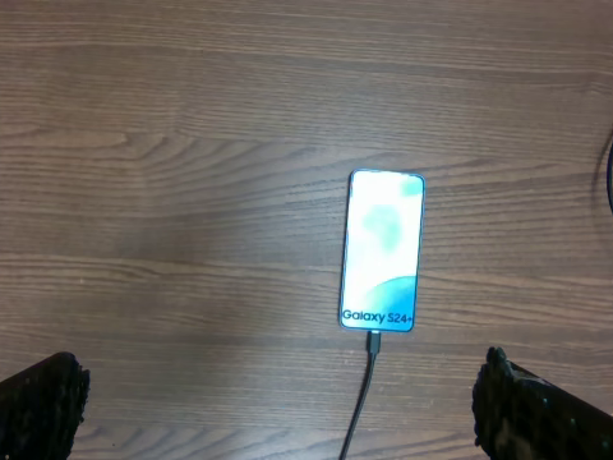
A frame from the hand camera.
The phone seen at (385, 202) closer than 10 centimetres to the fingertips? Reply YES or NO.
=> NO
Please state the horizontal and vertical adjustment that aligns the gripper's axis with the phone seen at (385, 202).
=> 9.8 centimetres right, 8.4 centimetres down
